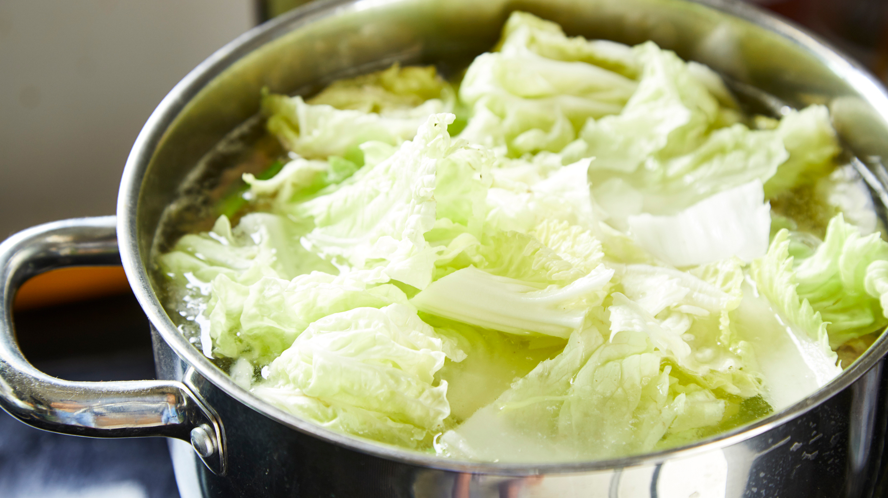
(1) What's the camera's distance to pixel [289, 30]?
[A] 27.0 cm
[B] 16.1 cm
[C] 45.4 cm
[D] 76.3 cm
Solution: C
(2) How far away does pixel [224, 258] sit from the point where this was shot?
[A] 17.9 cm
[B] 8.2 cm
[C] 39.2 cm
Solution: C
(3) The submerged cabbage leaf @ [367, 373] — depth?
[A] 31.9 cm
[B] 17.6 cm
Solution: A
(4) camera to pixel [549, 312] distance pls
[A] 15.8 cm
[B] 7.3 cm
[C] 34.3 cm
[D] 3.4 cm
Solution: C
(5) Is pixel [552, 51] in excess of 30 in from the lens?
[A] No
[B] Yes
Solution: A
